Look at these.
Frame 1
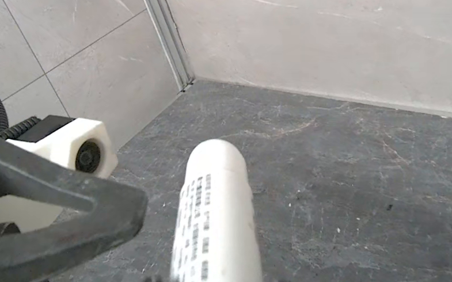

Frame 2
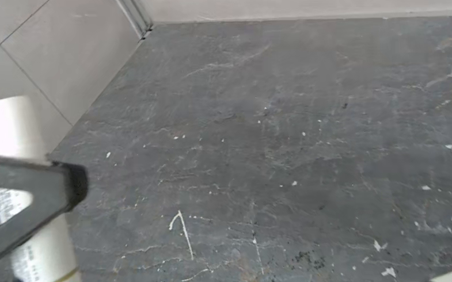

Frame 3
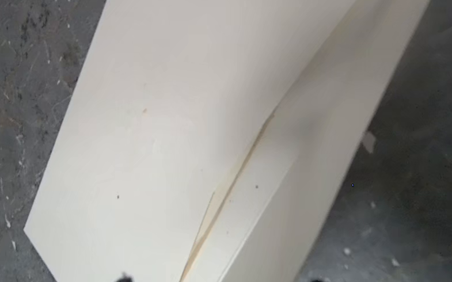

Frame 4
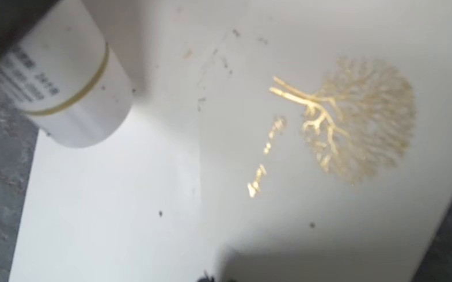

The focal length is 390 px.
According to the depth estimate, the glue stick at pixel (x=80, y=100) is 8.5 cm from the camera.
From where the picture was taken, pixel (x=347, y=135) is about 8.0 cm away.
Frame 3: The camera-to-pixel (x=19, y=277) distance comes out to 24.5 cm.
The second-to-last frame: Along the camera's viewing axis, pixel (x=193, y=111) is 15.5 cm out.
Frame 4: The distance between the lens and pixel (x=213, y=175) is 9.8 cm.
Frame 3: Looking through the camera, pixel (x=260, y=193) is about 14.4 cm away.
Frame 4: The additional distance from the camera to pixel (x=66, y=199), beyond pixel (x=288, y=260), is 3.3 cm.
